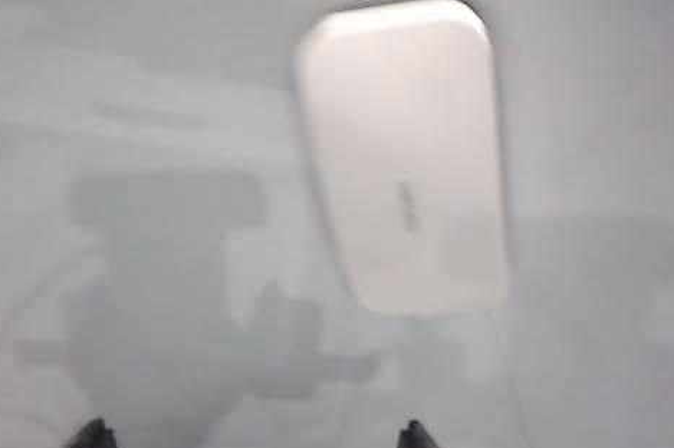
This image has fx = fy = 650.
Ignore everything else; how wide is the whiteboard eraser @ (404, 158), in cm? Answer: 6.5 cm.
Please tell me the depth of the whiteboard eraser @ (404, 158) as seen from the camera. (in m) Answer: 0.230 m.
